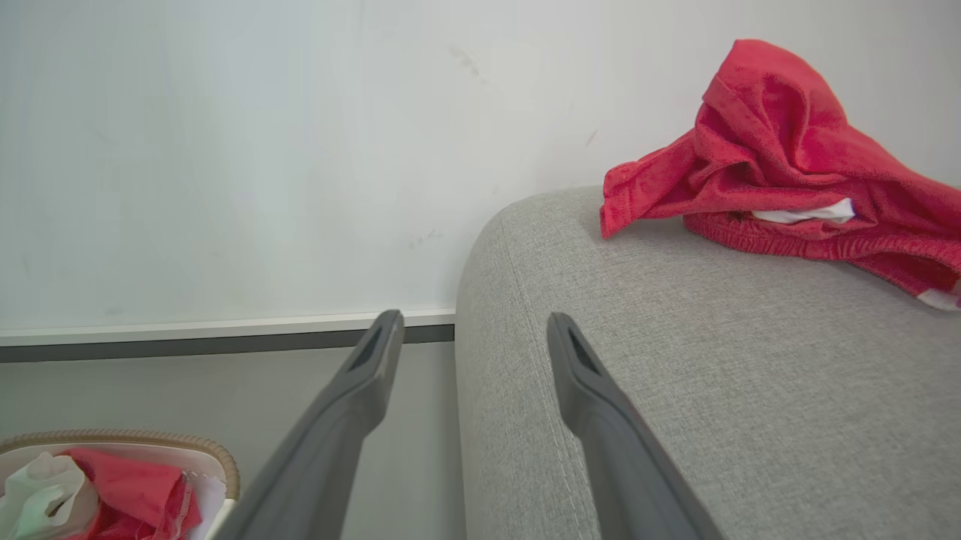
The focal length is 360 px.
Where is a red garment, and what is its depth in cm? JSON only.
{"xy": [772, 154], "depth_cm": 18.2}
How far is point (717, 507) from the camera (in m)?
0.129
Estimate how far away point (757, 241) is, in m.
0.220
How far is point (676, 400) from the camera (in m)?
0.162
